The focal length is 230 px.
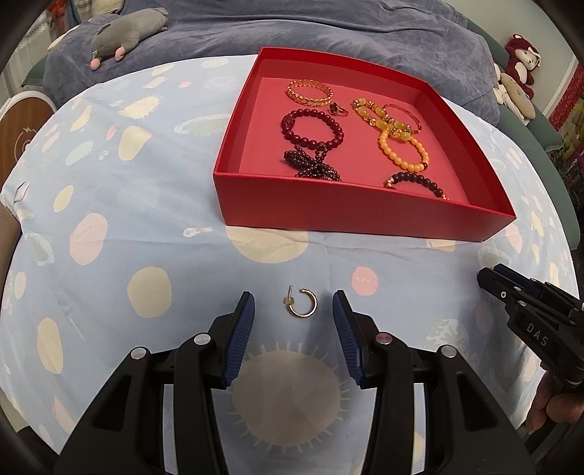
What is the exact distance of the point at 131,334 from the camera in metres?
0.104

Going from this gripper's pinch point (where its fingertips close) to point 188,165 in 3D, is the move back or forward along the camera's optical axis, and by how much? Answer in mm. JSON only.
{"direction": "forward", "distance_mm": 32}

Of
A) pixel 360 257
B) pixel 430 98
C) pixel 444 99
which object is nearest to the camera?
pixel 360 257

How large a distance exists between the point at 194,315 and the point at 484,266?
0.244 m

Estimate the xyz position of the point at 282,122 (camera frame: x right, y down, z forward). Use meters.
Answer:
(-0.010, -0.107, 0.191)

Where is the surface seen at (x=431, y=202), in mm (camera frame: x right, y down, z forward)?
(82, -20, 114)

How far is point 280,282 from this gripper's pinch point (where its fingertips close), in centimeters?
1.1

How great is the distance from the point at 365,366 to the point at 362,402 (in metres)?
0.066

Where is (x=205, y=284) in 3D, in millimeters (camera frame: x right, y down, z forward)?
(-52, 28, 125)

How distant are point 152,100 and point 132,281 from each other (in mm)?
244

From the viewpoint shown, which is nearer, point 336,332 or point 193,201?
point 336,332

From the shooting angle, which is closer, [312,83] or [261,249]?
[261,249]

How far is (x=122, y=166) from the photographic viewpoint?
6.17 inches

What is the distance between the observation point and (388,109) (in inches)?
9.75

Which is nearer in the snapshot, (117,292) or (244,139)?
(117,292)

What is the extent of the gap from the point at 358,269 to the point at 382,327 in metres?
0.041

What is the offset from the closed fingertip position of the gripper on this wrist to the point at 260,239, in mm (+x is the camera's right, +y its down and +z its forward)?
(-20, -34, 10)

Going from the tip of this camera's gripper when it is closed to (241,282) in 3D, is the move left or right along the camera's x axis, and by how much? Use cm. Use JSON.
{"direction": "left", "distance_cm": 3.0}

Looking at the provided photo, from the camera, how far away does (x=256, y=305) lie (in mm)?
124

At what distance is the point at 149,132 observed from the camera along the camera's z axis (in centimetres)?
17.6

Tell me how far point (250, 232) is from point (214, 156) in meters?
0.080

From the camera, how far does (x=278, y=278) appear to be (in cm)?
13.2

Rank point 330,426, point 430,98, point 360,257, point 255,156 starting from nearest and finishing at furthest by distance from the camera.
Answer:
point 330,426 < point 360,257 < point 255,156 < point 430,98

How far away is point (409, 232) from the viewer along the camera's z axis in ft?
0.488

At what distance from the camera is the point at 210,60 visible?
0.918 feet

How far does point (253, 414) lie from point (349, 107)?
301mm

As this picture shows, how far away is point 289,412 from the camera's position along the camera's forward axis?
98mm
